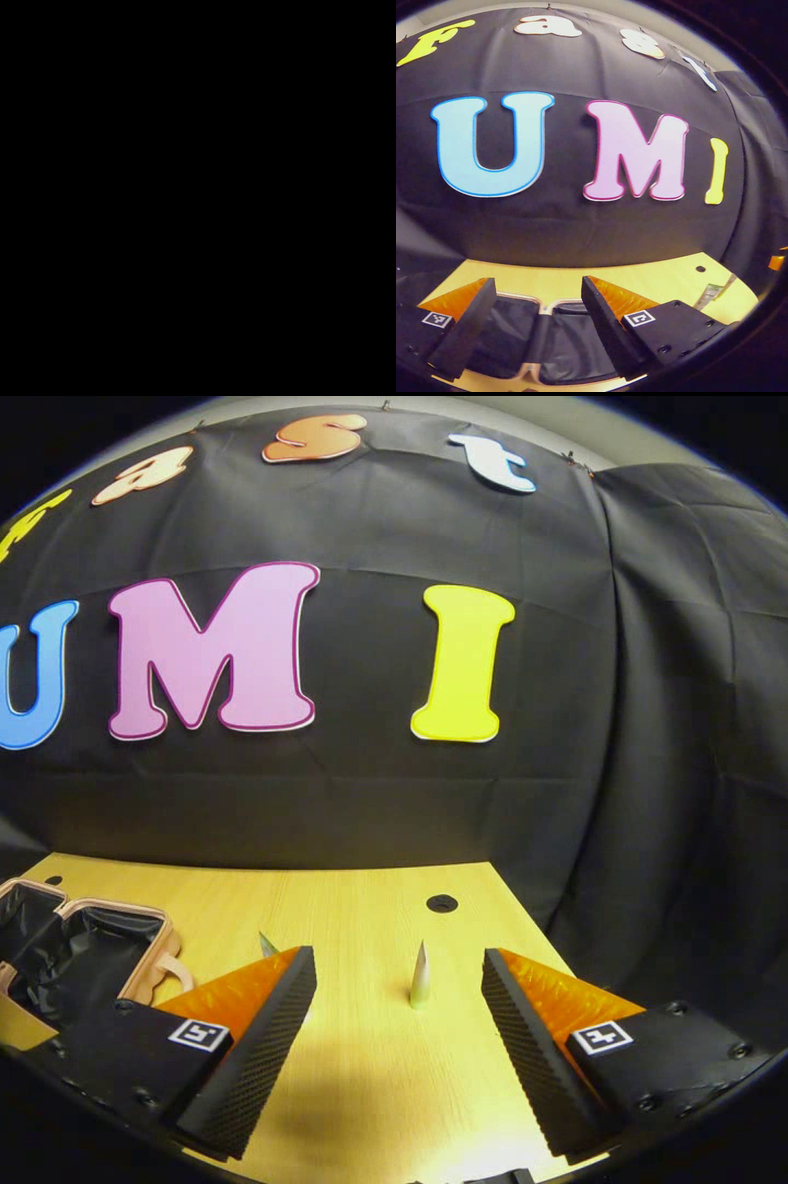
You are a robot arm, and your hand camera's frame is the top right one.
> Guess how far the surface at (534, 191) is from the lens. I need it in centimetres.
44.4
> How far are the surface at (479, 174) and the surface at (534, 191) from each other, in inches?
6.2
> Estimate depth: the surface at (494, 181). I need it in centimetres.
39.3
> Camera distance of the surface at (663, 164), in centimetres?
53.4
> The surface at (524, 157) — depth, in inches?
15.8
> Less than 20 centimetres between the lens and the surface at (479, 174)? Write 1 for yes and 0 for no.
0
